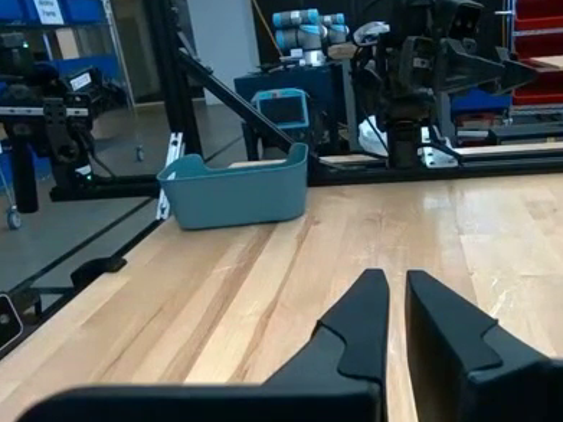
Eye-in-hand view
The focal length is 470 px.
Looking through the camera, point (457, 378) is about 0.061 m away.
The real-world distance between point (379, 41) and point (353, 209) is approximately 0.239 m.
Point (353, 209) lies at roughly 0.653 m from the camera.
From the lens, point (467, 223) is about 0.550 m away.
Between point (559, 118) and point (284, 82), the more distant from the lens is point (559, 118).
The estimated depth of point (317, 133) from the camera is 2.751 m.
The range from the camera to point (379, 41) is 0.637 m.
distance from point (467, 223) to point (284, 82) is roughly 2.239 m
